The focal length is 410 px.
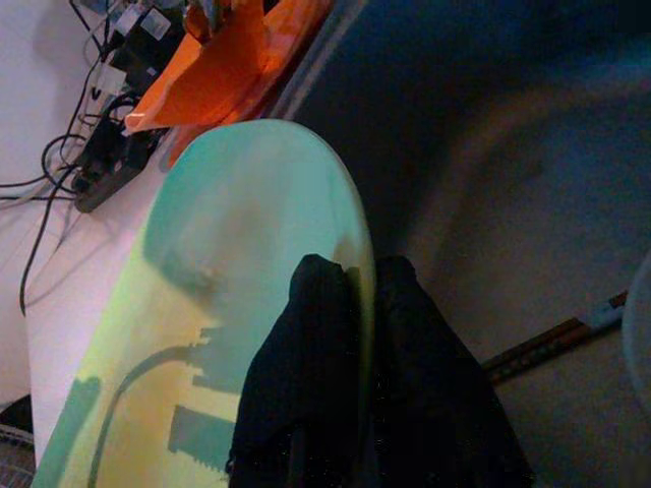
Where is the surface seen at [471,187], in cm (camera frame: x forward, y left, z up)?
(36.8, -13.1, 4.6)

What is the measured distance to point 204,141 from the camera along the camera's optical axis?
0.625 feet

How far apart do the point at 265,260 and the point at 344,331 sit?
8.5cm

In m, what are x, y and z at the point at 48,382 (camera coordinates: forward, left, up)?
(0.393, 0.272, -0.141)

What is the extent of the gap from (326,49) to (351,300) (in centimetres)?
29.2

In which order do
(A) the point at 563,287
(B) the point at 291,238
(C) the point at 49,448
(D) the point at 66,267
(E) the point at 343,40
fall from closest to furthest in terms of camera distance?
(B) the point at 291,238, (C) the point at 49,448, (A) the point at 563,287, (E) the point at 343,40, (D) the point at 66,267

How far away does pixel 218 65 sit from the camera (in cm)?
33.6

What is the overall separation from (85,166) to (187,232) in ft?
1.66

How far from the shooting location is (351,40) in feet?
1.06

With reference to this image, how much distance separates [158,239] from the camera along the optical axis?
22.3 centimetres

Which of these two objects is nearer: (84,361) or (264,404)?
(264,404)

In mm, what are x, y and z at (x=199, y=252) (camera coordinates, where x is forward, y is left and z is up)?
(196, 61, -7)

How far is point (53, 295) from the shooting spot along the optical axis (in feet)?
1.97

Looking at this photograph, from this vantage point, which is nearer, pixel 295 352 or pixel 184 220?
pixel 295 352

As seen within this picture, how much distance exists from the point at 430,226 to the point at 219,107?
8.87 inches

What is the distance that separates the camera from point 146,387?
18.8cm

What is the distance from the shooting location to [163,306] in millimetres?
203

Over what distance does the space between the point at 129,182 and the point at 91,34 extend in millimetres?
382

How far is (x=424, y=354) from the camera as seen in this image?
6.3cm

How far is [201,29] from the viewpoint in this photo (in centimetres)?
29.9

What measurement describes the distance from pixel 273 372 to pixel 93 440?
187mm

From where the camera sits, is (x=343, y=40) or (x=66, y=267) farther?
(x=66, y=267)

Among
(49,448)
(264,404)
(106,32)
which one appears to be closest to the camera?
(264,404)
